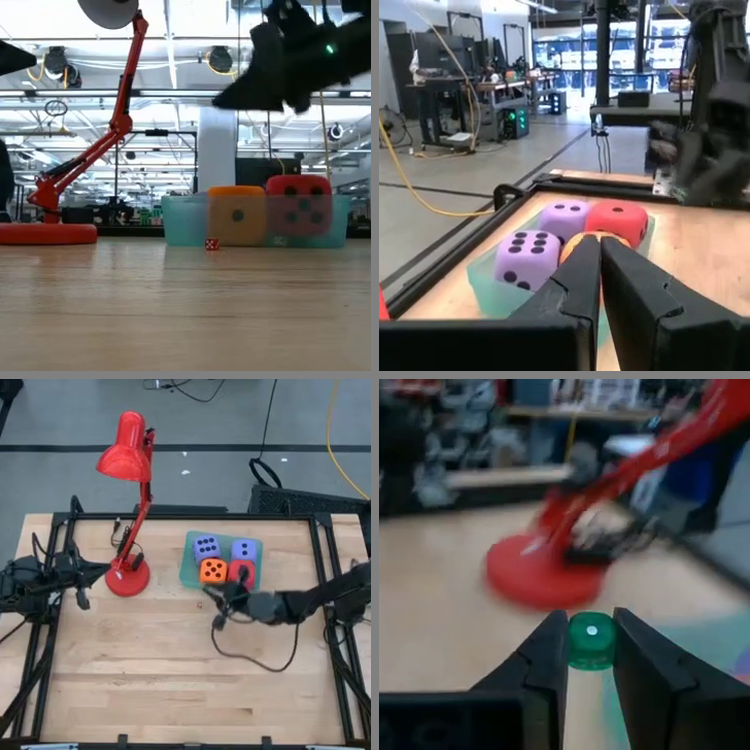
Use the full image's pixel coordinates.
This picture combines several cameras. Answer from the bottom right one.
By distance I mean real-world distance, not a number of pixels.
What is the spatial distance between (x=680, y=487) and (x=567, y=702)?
315.7cm

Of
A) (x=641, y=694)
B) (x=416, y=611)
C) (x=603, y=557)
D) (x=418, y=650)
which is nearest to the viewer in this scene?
(x=641, y=694)

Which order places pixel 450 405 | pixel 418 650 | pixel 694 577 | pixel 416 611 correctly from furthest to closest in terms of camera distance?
pixel 450 405 > pixel 694 577 > pixel 416 611 > pixel 418 650

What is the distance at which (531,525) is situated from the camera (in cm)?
52.8

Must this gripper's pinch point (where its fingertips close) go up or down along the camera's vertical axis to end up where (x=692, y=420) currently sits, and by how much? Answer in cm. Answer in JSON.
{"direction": "up", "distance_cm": 15.4}

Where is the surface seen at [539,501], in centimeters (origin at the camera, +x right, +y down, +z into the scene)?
(-4.6, -11.3, 60.2)

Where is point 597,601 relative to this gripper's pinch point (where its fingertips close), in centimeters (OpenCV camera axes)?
(2.9, 2.4, 27.4)

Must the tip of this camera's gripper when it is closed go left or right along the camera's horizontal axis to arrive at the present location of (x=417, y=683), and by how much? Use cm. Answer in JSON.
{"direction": "left", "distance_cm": 12.8}

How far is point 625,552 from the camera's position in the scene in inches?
19.03

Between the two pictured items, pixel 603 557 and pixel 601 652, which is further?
pixel 603 557

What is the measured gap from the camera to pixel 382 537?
0.451 meters

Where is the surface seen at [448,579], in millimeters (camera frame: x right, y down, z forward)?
(-136, 17, 389)

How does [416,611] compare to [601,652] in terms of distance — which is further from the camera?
[416,611]

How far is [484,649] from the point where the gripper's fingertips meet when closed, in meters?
0.221

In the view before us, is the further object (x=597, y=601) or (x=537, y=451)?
(x=537, y=451)

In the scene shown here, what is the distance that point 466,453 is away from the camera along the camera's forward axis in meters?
1.923

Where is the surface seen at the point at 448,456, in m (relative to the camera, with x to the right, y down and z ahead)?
(-0.667, -0.618, 1.909)

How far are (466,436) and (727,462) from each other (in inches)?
83.78

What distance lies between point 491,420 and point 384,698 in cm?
202.4

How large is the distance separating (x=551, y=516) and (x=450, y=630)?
163 mm

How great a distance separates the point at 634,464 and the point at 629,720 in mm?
301

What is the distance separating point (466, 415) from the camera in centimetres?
179.5

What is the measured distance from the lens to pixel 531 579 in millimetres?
360

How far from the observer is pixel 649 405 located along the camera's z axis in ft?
7.594

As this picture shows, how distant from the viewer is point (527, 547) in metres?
0.410

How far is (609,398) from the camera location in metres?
2.164

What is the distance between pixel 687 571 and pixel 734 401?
223 mm
